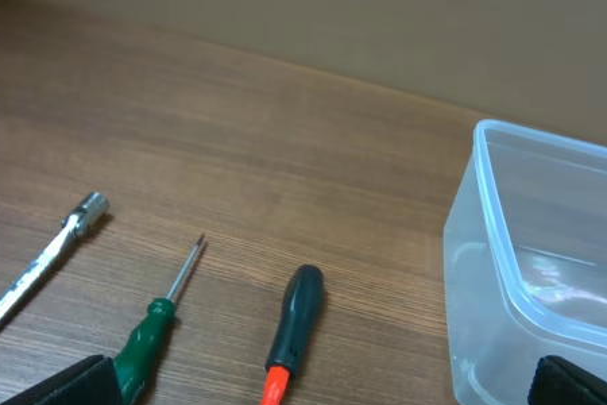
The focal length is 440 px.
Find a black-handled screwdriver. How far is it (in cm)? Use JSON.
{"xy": [305, 289], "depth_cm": 26.9}
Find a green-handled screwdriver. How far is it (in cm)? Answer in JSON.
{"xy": [136, 357], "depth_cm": 22.1}
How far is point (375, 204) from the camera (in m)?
0.377
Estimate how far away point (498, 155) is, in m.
0.334
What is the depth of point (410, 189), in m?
0.405
